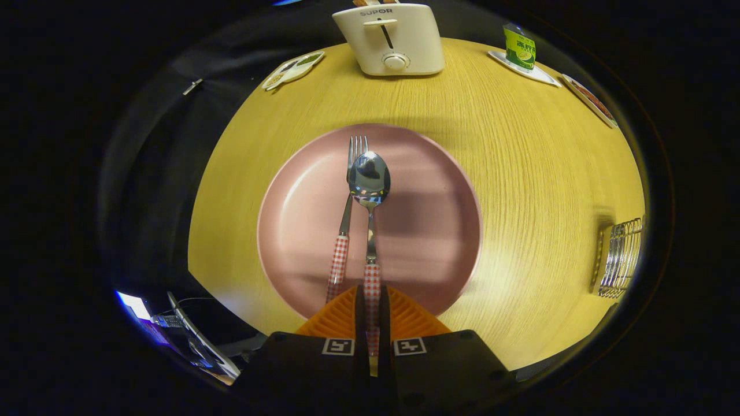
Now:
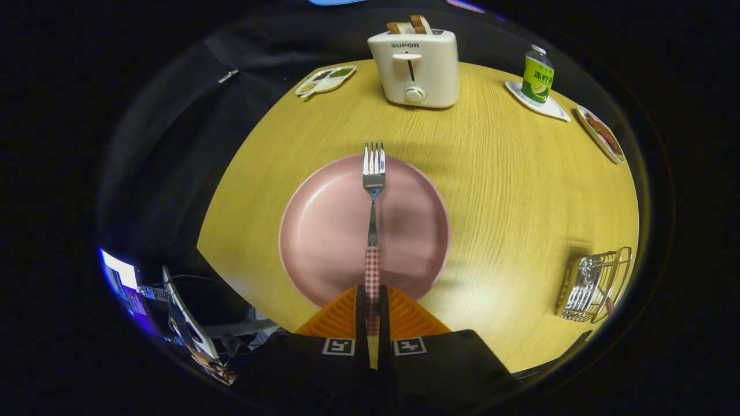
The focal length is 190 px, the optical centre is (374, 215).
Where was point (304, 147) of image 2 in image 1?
[277, 138]
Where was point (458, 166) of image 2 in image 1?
[464, 133]
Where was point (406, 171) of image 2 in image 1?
[404, 144]
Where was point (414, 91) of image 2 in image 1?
[395, 58]
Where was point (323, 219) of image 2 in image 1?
[309, 219]
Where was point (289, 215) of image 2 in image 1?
[266, 220]
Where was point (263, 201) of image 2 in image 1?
[240, 207]
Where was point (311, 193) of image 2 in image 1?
[289, 188]
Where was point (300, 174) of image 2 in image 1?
[275, 168]
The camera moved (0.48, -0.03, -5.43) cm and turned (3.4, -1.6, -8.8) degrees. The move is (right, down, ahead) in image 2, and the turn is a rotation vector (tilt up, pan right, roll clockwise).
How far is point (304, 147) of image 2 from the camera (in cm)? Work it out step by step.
In image 1: (277, 138)
Lens distortion: too large to triangulate
Depth by eye ≈ 31.1 cm
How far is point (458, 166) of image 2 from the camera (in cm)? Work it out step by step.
In image 1: (464, 133)
Lens distortion: too large to triangulate
Depth by eye ≈ 22.7 cm
